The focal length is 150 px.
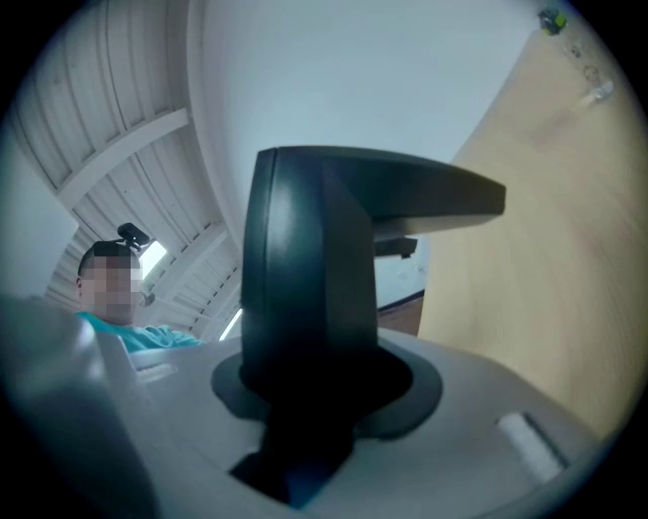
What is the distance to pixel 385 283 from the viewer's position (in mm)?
1474

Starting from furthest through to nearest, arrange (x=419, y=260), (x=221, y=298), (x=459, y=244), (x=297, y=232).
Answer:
(x=221, y=298)
(x=419, y=260)
(x=459, y=244)
(x=297, y=232)

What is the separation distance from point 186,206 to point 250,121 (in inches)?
52.59

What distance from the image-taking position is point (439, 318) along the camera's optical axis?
0.920ft

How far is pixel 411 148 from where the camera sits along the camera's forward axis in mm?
568

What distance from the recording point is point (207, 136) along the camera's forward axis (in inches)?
35.80

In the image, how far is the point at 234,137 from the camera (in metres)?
0.879

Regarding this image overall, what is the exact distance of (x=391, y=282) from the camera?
1.412 meters

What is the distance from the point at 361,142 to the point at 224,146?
3.682 ft

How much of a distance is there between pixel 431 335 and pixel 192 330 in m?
3.758

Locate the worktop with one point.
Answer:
[525,253]

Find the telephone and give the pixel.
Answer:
(313, 264)

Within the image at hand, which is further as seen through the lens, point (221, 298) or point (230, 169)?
point (221, 298)

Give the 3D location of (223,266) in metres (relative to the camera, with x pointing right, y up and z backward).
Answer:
(-1.984, -0.198, -2.673)

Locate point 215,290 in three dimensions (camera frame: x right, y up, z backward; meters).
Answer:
(-2.272, -0.715, -2.741)

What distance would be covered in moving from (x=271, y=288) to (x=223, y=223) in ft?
7.892

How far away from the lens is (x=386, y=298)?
168.2 centimetres

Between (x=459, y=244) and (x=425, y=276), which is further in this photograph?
(x=425, y=276)

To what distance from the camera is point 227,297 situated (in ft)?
9.363
